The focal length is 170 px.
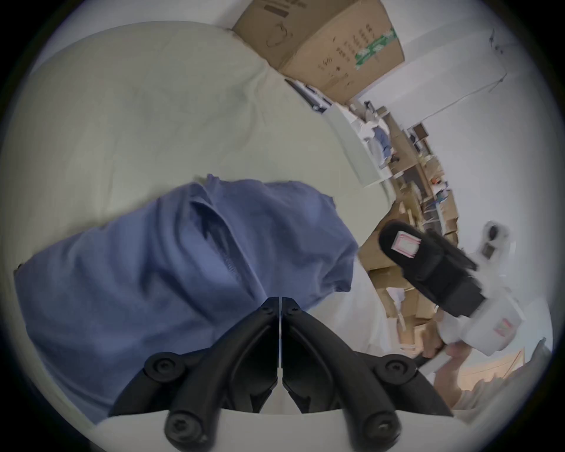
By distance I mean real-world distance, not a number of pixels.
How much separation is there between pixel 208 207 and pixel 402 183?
1.353 m

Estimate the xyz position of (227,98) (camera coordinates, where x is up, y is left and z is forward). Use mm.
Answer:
(227, 97, 228)

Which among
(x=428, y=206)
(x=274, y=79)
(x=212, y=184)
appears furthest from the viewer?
(x=428, y=206)

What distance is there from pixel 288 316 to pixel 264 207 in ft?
0.360

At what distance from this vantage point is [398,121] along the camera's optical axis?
1.740 meters

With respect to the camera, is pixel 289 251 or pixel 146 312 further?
pixel 289 251

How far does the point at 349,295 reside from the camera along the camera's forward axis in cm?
23.8

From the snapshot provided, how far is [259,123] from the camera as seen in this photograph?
0.828 feet

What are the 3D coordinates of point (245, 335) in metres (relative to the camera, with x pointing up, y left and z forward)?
(-0.047, 0.016, 0.061)

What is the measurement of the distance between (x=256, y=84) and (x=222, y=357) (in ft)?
1.493

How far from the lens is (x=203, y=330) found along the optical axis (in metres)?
0.109

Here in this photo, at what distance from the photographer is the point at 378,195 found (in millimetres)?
525

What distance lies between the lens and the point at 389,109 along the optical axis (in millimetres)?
1733

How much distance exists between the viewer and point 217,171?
18.1 centimetres

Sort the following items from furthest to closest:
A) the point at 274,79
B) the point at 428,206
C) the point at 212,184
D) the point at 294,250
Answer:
the point at 428,206, the point at 274,79, the point at 294,250, the point at 212,184

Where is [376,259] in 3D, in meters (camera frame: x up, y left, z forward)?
(-0.231, -0.658, 1.044)

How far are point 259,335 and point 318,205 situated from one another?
0.174m

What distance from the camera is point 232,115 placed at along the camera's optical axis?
220 mm

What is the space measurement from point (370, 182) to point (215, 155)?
42.6 cm

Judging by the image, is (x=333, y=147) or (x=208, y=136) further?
(x=333, y=147)

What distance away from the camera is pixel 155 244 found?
101 millimetres

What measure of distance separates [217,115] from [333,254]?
25.5cm

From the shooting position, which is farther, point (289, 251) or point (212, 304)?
point (289, 251)
